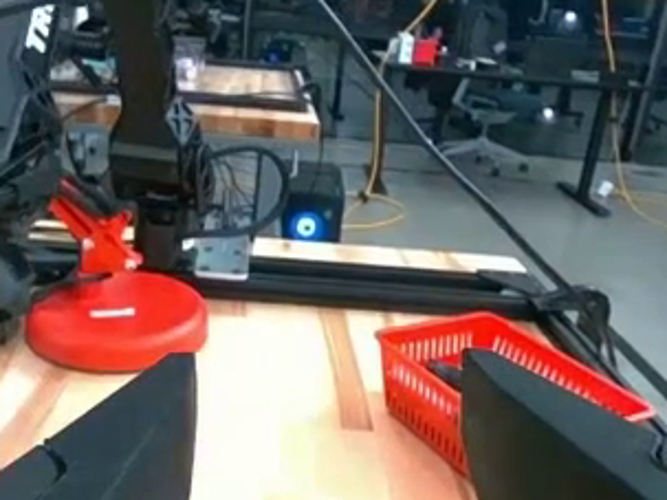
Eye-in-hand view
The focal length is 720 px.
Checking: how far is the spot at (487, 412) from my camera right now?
The camera is 0.095 m from the spot at (487, 412).
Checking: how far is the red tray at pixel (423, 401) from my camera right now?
The camera is 0.474 m from the red tray at pixel (423, 401).
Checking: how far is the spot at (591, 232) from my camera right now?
The camera is 4.107 m from the spot at (591, 232).
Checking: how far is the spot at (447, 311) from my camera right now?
The camera is 0.697 m from the spot at (447, 311).
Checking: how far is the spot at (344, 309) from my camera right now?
The camera is 0.685 m from the spot at (344, 309).
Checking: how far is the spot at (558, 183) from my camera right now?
The camera is 4.914 m from the spot at (558, 183).
